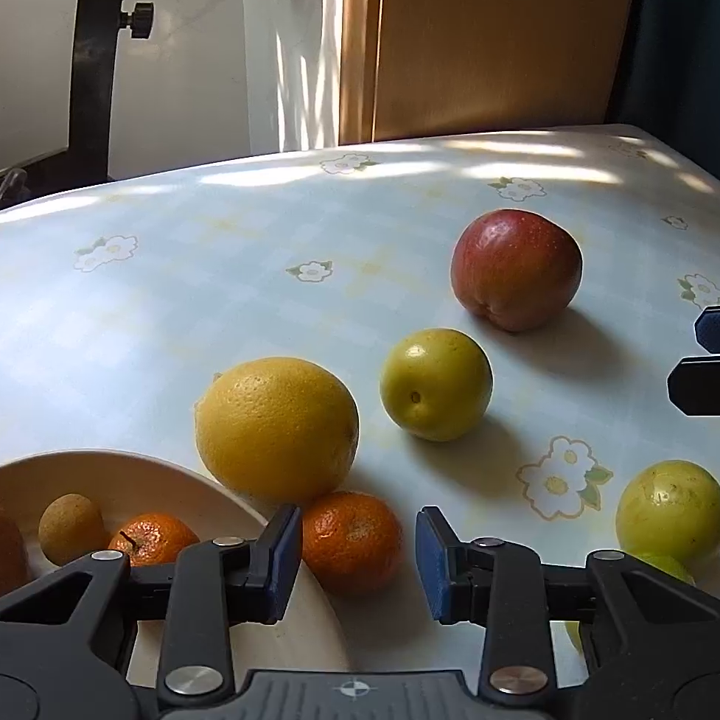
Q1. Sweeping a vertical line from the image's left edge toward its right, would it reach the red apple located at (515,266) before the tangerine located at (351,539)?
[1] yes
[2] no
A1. [2]

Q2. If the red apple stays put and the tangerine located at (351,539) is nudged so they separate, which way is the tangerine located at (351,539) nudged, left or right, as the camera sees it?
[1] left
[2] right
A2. [1]

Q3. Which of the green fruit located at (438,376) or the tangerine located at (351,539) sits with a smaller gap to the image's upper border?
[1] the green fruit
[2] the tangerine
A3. [1]

